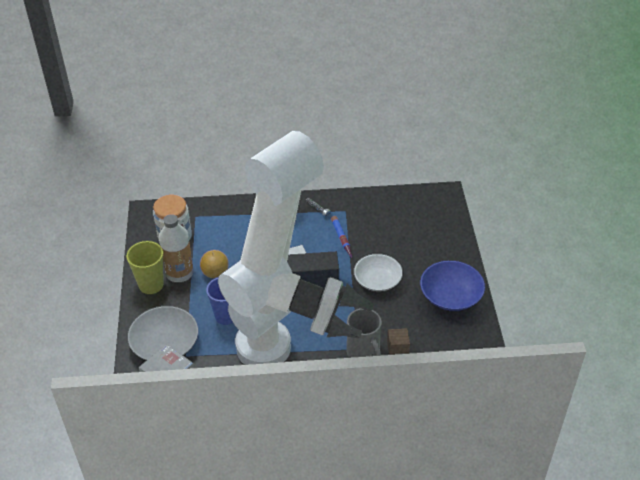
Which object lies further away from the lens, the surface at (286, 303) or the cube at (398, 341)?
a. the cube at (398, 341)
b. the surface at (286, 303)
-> a.
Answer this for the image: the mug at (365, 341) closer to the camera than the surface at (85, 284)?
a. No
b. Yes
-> b.
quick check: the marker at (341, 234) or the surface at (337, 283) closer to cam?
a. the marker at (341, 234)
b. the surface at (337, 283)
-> b.
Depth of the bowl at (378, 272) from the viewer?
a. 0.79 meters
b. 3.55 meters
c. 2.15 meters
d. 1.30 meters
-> c.
